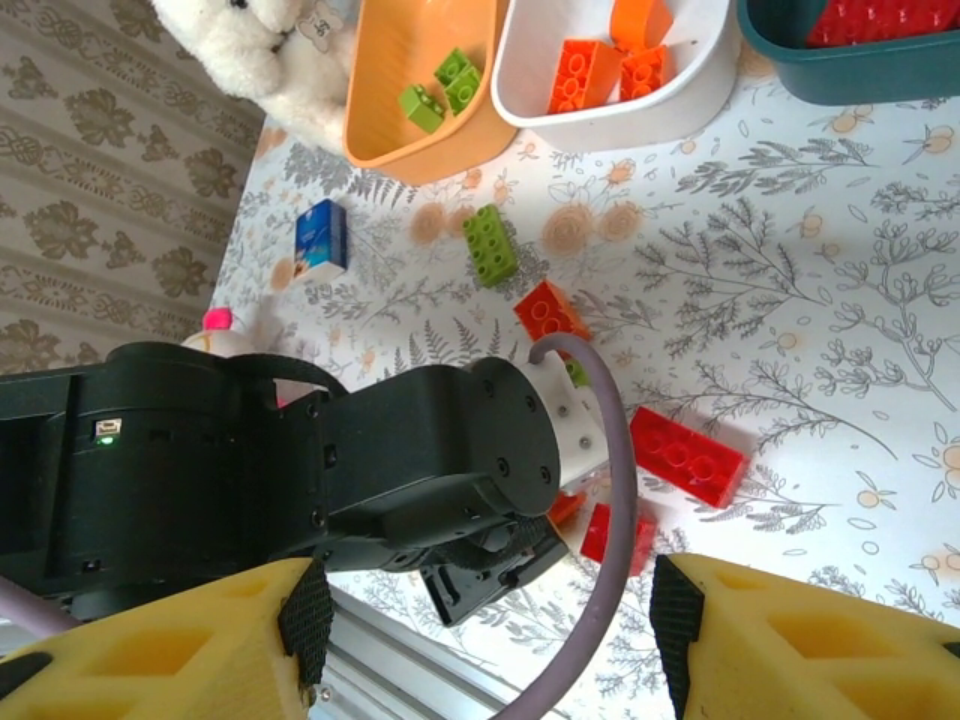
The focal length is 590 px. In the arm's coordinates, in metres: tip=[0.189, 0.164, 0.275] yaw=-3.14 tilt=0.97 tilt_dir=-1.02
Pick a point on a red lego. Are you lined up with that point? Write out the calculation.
Red lego: at (681, 456)
Going straight down, the gripper lands at: (804, 565)
Gap right in the image: about -0.047 m
Gap up in the image: about 0.058 m
Image right, in the arm's axes = (cos(yaw), sin(yaw)) = (cos(-3.14), sin(-3.14)) = (-1.000, -0.002)
Image up, in the arm's axes = (-sin(yaw), cos(yaw)) = (0.002, -1.000)
Move = gap right * image right + gap up * image up = -0.047 * (-1.000, -0.002) + 0.058 * (0.002, -1.000) = (0.047, -0.058) m
Goal = tip + move = (0.189, 0.164) + (0.047, -0.058) = (0.236, 0.106) m
Distance to move = sqrt(0.047^2 + (-0.058)^2) = 0.075 m
Lined up (within 0.02 m)? 0.075 >= 0.02, so no
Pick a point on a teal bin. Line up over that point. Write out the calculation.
Teal bin: at (915, 68)
Going straight down, the gripper lands at: (804, 565)
Gap right in the image: about 0.096 m
Gap up in the image: about 0.221 m
Image right, in the arm's axes = (cos(yaw), sin(yaw)) = (cos(-3.14), sin(-3.14)) = (-1.000, -0.002)
Image up, in the arm's axes = (-sin(yaw), cos(yaw)) = (0.002, -1.000)
Move = gap right * image right + gap up * image up = 0.096 * (-1.000, -0.002) + 0.221 * (0.002, -1.000) = (-0.096, -0.221) m
Goal = tip + move = (0.189, 0.164) + (-0.096, -0.221) = (0.093, -0.057) m
Distance to move = sqrt((-0.096)^2 + (-0.221)^2) = 0.241 m
Lined up before the move (within 0.02 m)? 0.241 >= 0.02, so no
